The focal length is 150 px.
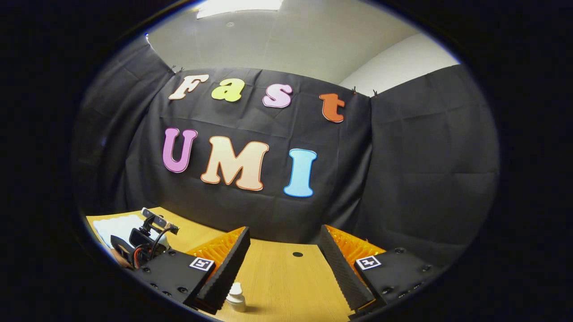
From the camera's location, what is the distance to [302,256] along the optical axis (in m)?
0.616

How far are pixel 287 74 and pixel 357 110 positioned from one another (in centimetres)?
65.9

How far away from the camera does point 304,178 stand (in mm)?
830

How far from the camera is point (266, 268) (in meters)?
0.472

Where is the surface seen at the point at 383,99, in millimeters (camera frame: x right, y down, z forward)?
(792, -599, 842)

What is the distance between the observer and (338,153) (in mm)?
884

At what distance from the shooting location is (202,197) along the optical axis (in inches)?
28.62

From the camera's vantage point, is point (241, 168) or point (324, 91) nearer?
point (241, 168)

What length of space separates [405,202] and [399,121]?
23.18 inches

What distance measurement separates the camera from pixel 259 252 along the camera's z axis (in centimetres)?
60.6

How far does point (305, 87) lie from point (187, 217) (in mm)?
1340

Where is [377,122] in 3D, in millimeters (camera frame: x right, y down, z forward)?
(712, -375, 909)

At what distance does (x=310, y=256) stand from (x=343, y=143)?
0.825 meters

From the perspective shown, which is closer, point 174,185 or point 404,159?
point 404,159

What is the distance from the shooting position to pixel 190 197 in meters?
0.711

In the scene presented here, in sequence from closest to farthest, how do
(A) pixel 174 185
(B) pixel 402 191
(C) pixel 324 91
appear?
(B) pixel 402 191 < (A) pixel 174 185 < (C) pixel 324 91

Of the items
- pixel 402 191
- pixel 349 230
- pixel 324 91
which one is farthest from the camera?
pixel 324 91

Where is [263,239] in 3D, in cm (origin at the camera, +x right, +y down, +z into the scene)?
(-13.9, 52.4, 75.7)

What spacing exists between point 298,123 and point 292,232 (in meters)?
0.789

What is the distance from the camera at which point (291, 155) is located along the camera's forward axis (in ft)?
2.775

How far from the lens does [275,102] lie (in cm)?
88.9

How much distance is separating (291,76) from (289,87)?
0.172m
